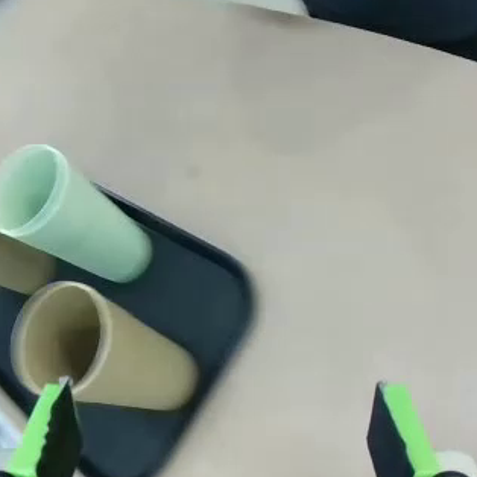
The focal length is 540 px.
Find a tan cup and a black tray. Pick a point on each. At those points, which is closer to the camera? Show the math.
Tan cup: pixel (73, 334), depth ≈ 44.7 cm
Black tray: pixel (195, 296), depth ≈ 53.5 cm
Compare the depths: 44.7 < 53.5
Closer to the camera: tan cup
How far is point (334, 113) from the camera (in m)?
0.546
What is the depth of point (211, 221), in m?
0.563
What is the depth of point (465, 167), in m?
0.463
